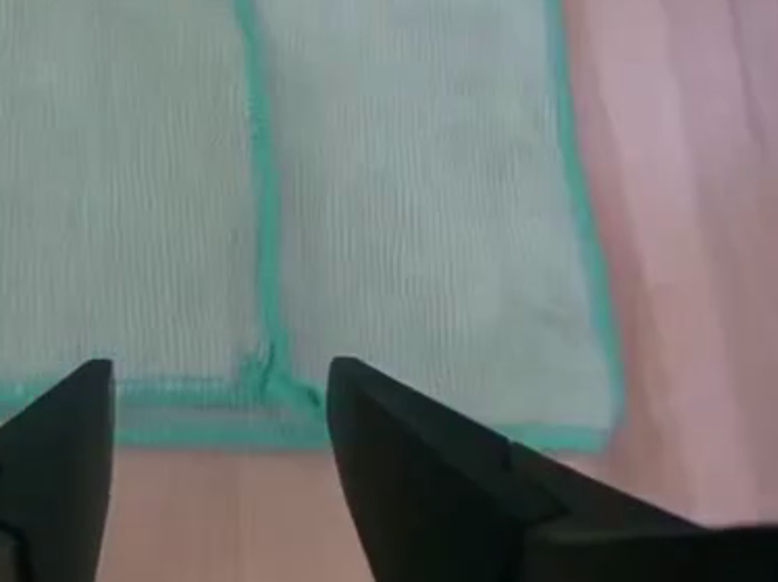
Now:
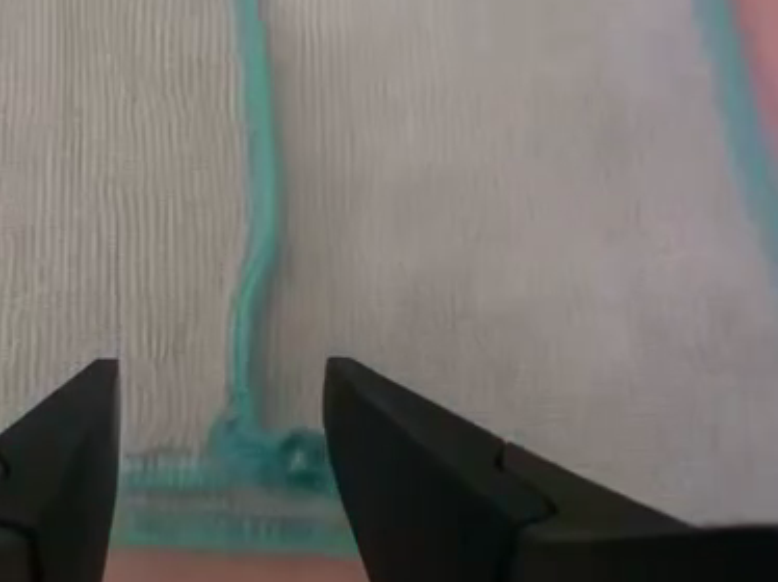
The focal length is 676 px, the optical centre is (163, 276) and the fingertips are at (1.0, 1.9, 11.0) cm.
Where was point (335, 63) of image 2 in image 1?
[309, 79]
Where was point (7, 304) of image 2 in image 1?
[64, 263]
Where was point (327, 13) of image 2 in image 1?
[303, 36]
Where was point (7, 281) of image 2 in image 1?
[62, 243]
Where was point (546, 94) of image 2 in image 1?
[455, 120]
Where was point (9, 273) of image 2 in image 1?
[63, 236]
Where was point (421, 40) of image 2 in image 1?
[371, 67]
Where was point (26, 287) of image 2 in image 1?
[78, 249]
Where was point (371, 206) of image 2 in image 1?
[337, 199]
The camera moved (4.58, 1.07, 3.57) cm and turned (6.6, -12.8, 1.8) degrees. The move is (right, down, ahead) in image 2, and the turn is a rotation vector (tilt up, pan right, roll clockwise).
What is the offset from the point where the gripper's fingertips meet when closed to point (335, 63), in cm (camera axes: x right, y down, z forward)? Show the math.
Match in image 1: (309, 79)
Lens distortion: small
With the camera's turn undone = (309, 79) rotated by (-6.6, 12.8, -1.8) degrees = (466, 143)
Shift in x = 466 − 335 = 131 px
Pixels from centre = 466 − 163 = 303 px
Depth = (focal length × move right − pixels from centre × move ahead) / shift = (676 × 4.58 − 303 × 3.57) / 131 = (3096.08 − 1081.71) / 131 = 2014.37 / 131 = 15.4 cm
Right of the camera = (x − centre x) × depth / focal length = (335 − 163) × 15.4 / 676 = 3.9 cm
Down from the camera = (y − centre y) × depth / focal length = (63 − 276) × 15.4 / 676 = -4.9 cm
Offset = (right, down, depth) − fingertips = (3.9, -4.9, 15.4) − (1.0, 1.9, 11.0) = (2.9, -6.8, 4.4) cm
Between the fingers? no
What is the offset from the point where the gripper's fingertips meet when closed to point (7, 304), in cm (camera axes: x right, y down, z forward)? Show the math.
Match in image 1: (64, 263)
Lens distortion: small
With the camera's turn undone = (64, 263) rotated by (-6.6, 12.8, -1.8) degrees = (217, 342)
Shift in x = 217 − 7 = 210 px
Pixels from centre = 217 − 163 = 54 px
Depth = (focal length × move right − pixels from centre × move ahead) / shift = (676 × 4.58 − 54 × 3.57) / 210 = (3096.08 − 192.78) / 210 = 2903.3 / 210 = 13.8 cm
Right of the camera = (x − centre x) × depth / focal length = (7 − 163) × 13.8 / 676 = -3.2 cm
Down from the camera = (y − centre y) × depth / focal length = (304 − 276) × 13.8 / 676 = 0.6 cm
Offset = (right, down, depth) − fingertips = (-3.2, 0.6, 13.8) − (1.0, 1.9, 11.0) = (-4.2, -1.3, 2.8) cm
Between the fingers? no
